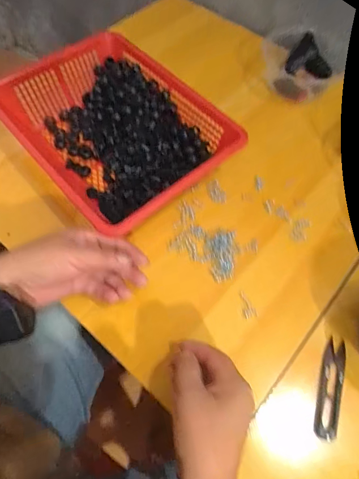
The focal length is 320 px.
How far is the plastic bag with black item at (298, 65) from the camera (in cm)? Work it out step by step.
Opposite edges: (295, 29), (295, 101)
Physical size ≈ 12.1 cm
Size in the image = 101 - 29 = 72 px
Distance from the camera = focal length × physical size / size in the image = 320 × 12.1 / 72 = 53.8 cm
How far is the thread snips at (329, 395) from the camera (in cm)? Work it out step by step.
Opposite edges: (333, 338), (320, 439)
Physical size ≈ 10.7 cm
Size in the image = √((333 - 320)² + (439 - 338)²) = 102 px
Distance from the camera = focal length × physical size / size in the image = 320 × 10.7 / 102 = 33.6 cm
